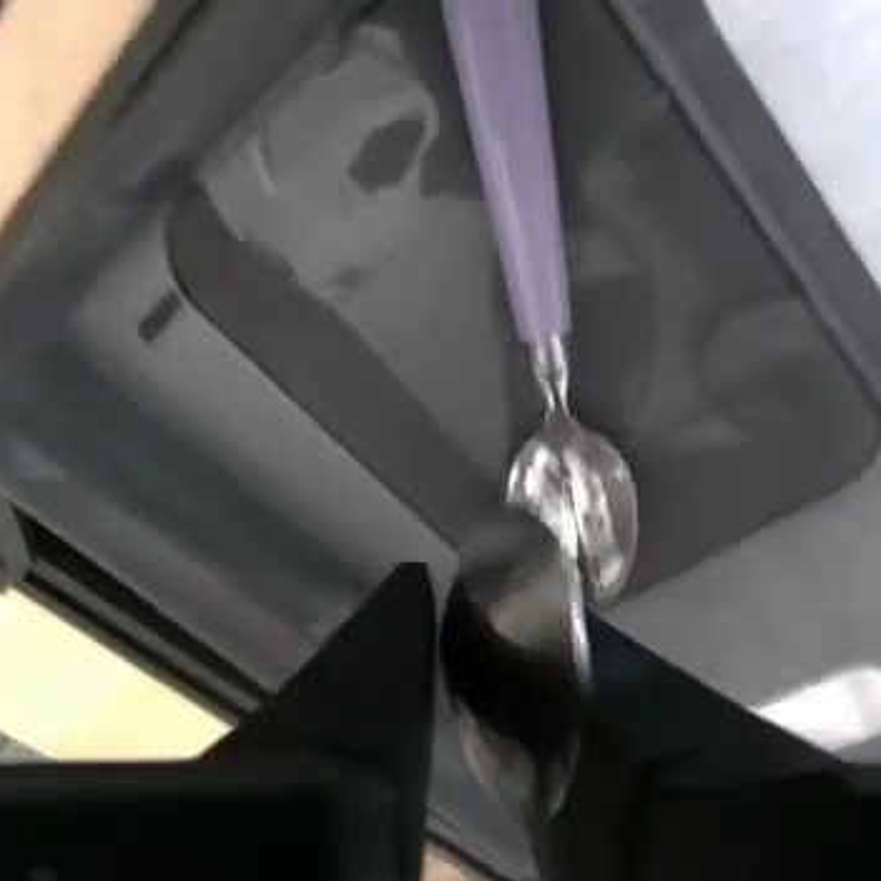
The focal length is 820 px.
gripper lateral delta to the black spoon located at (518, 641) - 4 millimeters to the right
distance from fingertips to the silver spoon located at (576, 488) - 136 millimeters
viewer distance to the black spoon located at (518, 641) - 86 millimeters
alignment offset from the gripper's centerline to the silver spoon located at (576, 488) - 45 millimeters to the right, 33 millimeters down
